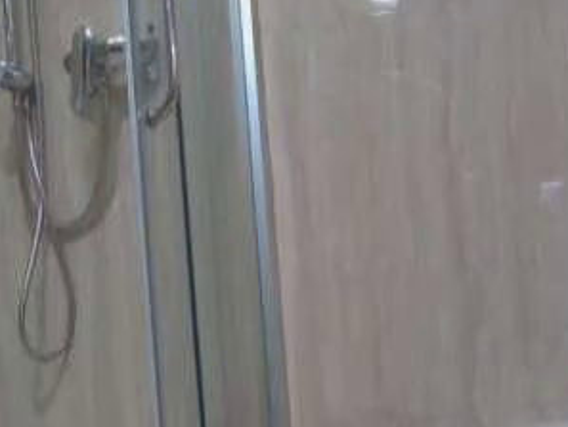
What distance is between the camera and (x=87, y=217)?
129.4 centimetres

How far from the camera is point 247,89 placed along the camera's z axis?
121.1 cm

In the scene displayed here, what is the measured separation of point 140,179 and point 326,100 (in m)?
0.487

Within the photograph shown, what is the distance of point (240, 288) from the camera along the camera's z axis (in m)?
1.201

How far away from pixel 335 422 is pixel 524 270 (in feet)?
1.382

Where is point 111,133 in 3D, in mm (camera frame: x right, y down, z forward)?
(-341, -117, 1280)

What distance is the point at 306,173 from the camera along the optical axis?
121.6cm

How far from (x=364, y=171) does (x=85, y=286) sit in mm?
593

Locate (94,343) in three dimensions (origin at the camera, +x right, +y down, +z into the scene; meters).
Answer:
(-0.385, 0.202, 1.286)

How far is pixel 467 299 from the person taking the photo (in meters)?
1.149

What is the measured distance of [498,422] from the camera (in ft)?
3.713

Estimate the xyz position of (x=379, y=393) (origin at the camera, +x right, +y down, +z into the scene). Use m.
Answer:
(0.186, 0.262, 1.181)

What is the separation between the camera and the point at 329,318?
47.36 inches

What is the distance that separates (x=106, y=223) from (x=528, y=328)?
0.842 metres

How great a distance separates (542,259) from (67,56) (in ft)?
3.159

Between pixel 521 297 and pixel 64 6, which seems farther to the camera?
pixel 64 6

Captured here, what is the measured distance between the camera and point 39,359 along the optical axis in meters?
1.315

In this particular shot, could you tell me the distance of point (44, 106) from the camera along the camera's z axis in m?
1.315

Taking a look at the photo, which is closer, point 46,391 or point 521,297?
point 521,297

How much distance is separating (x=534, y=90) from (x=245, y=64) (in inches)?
21.29
